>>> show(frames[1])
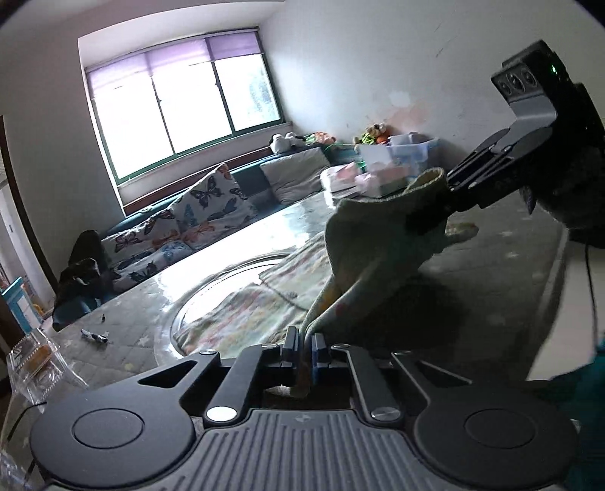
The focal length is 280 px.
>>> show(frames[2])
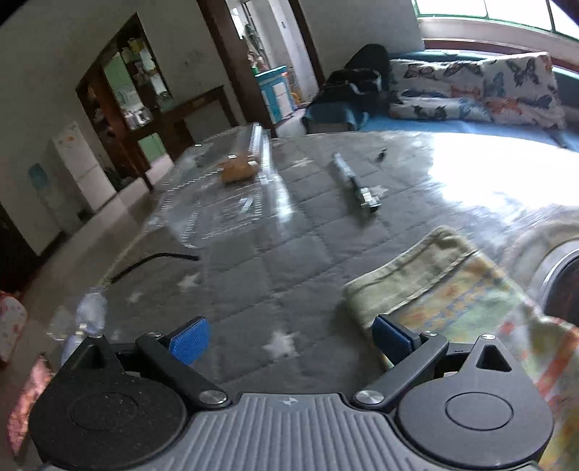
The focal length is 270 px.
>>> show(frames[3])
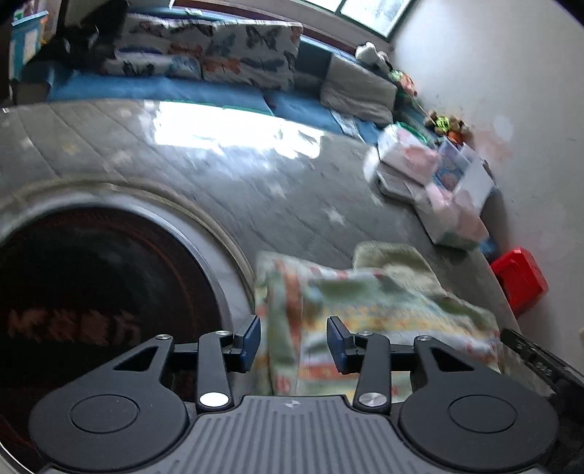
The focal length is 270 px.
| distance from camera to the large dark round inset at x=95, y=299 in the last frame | 16 centimeters |
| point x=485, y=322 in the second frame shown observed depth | 13 centimeters |
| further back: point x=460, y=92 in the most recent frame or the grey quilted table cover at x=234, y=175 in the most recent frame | point x=460, y=92 in the most recent frame |
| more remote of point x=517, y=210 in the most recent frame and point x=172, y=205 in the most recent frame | point x=517, y=210 in the most recent frame |
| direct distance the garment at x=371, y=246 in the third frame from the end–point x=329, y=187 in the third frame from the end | 68 centimeters |
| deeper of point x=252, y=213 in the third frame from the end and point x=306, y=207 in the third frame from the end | point x=252, y=213 in the third frame from the end |
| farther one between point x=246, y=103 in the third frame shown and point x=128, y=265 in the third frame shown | point x=246, y=103 in the third frame shown |
